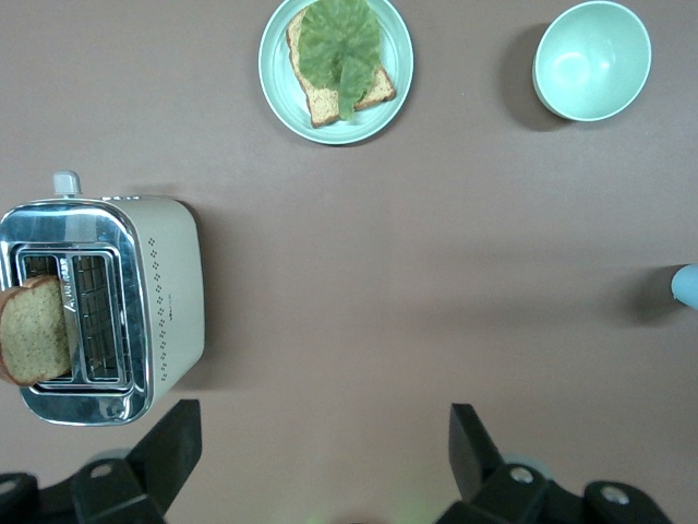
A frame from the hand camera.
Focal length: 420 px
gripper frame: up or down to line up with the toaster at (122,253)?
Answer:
Up.
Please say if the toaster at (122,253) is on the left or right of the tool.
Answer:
Left.
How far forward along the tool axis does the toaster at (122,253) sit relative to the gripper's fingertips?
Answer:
Approximately 0.275 meters.
